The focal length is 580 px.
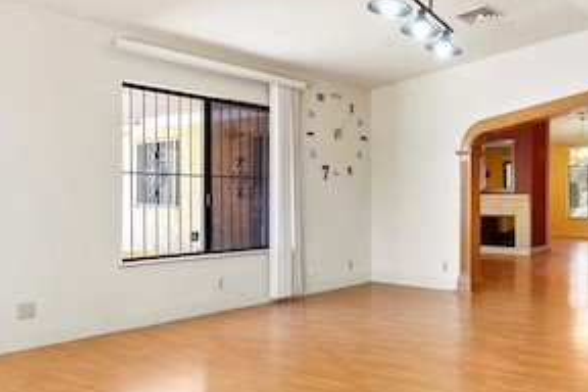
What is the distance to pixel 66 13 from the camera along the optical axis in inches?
210

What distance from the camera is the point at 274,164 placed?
694cm

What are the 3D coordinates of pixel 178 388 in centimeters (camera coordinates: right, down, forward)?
(-68, 121, 383)

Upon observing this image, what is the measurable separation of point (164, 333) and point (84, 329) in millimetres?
630

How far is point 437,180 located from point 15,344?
490 centimetres

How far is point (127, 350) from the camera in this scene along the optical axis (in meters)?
4.94

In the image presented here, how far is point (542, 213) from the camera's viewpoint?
1083 cm

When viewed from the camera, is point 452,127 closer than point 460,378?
No

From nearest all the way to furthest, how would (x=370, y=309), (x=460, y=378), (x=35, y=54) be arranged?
(x=460, y=378) < (x=35, y=54) < (x=370, y=309)

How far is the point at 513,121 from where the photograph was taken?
262 inches

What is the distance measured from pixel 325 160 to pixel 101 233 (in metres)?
3.07

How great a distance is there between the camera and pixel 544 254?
10673 millimetres

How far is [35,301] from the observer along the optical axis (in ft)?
17.0

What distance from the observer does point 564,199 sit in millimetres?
15228

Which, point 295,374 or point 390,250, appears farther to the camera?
point 390,250

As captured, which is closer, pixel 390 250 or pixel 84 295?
pixel 84 295

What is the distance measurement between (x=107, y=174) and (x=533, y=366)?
3.98 m

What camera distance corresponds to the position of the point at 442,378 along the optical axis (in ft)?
12.1

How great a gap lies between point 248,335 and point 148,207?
1790 mm

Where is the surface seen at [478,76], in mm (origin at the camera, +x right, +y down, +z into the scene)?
(2334, -1508, 7069)

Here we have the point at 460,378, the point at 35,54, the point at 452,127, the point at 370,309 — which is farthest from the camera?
the point at 452,127

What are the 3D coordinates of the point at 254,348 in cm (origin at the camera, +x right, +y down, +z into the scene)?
(-28, 123, 480)

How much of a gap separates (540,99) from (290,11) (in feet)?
10.2
